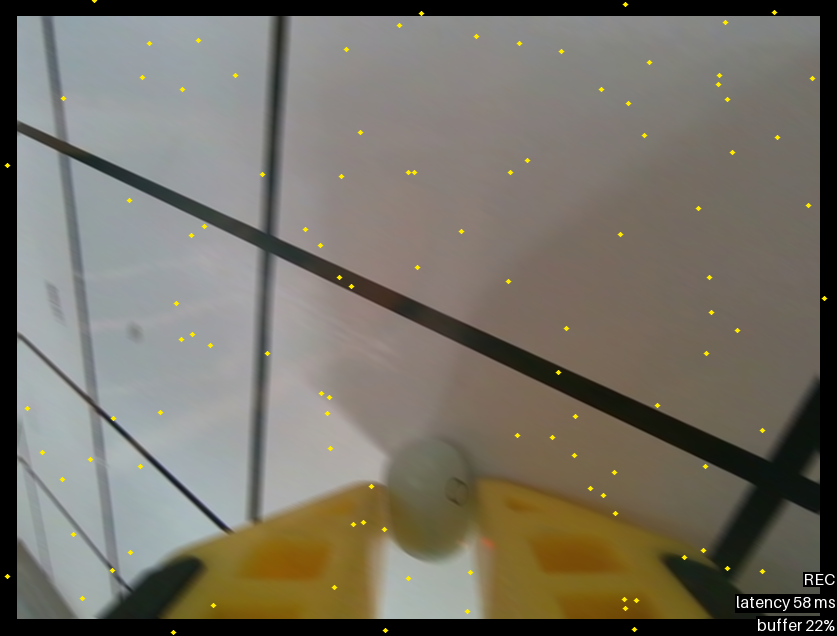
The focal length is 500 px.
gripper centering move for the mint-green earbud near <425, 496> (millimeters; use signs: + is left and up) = [+1, +5]
